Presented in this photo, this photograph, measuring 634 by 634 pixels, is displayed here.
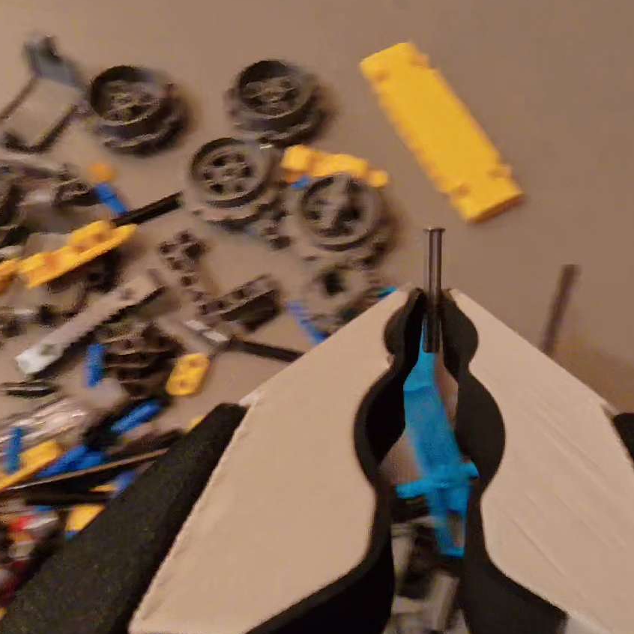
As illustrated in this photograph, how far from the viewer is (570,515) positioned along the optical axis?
0.071 meters

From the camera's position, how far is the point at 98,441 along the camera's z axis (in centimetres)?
21.6

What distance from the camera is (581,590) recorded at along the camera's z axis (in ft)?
0.202

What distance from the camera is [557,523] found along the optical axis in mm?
70

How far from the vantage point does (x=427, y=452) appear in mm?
189

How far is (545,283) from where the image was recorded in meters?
0.220

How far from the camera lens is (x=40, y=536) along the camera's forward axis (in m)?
0.201

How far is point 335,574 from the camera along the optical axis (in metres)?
0.069
